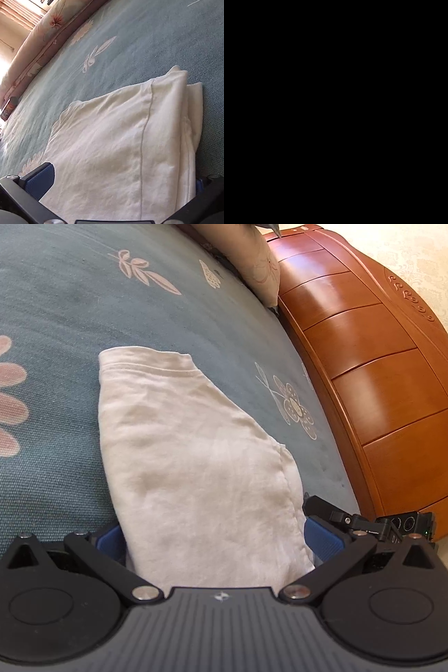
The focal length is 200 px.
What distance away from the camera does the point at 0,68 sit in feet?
7.375

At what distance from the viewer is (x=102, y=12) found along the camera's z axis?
26.56 inches

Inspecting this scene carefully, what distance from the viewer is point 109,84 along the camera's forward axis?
296mm

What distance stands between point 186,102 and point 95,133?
9.9cm

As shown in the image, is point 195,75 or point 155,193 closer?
point 155,193

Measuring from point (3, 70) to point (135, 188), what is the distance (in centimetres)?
262.8

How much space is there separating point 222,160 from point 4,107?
4.389 ft

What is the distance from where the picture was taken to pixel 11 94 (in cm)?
128.7

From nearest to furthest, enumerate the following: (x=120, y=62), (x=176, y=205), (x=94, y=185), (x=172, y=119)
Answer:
(x=176, y=205) → (x=172, y=119) → (x=94, y=185) → (x=120, y=62)

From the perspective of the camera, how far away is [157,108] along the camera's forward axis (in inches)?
6.10

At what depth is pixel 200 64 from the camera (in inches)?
6.62

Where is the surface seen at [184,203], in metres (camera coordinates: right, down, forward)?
(0.039, 0.050, 0.098)

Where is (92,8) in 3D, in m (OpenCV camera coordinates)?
(-0.088, -0.458, 0.815)

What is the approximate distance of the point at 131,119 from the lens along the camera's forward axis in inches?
6.76

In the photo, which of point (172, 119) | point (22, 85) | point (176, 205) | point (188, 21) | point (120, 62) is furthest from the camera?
point (22, 85)

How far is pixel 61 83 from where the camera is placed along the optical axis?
1.785 feet

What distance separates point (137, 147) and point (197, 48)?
118 mm

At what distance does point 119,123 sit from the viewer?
181 millimetres

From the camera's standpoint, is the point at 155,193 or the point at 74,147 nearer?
the point at 155,193

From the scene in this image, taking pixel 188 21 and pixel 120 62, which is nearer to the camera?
pixel 188 21

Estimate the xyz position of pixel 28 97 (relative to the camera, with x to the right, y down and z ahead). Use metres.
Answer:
(-0.400, -0.071, 0.910)

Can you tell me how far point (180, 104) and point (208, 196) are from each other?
0.080 m

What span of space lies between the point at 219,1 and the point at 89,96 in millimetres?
242
